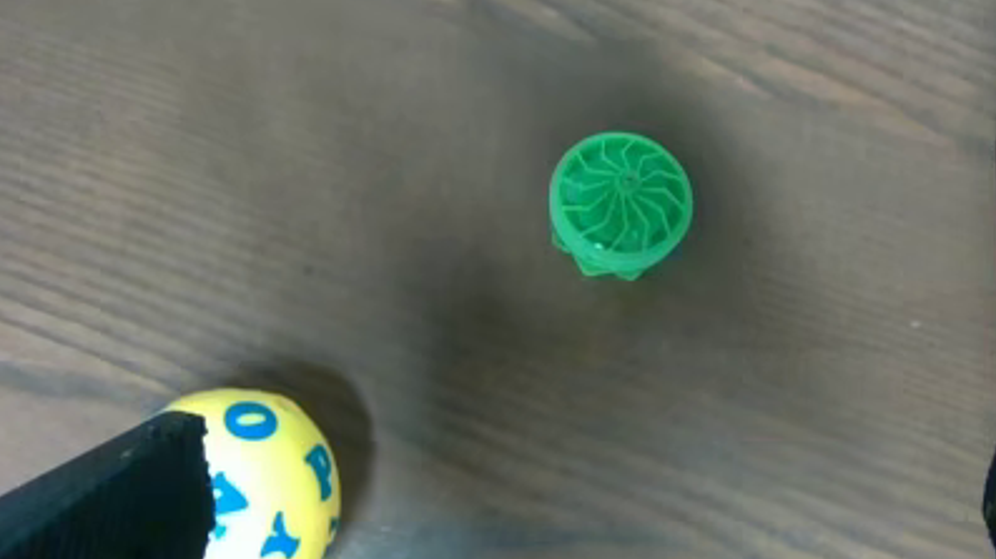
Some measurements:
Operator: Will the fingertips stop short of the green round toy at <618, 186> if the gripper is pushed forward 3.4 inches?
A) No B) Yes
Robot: B
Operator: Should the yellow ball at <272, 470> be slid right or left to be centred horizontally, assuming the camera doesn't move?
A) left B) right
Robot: B
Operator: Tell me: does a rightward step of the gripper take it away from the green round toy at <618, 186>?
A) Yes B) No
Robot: B
